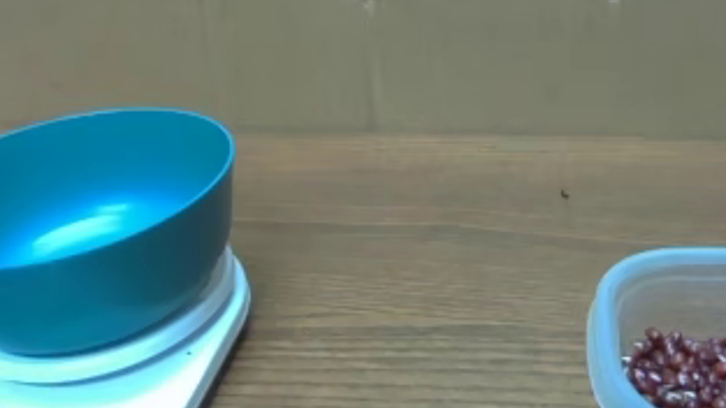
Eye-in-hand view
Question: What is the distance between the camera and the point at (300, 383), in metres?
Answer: Around 0.380 metres.

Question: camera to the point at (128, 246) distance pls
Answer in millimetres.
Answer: Around 318 millimetres.

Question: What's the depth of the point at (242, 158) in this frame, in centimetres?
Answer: Around 62.9 centimetres.

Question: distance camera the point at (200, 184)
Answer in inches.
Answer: Around 16.9 inches.

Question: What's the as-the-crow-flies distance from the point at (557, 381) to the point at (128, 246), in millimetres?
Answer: Around 208 millimetres.

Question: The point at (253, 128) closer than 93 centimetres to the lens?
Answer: Yes.

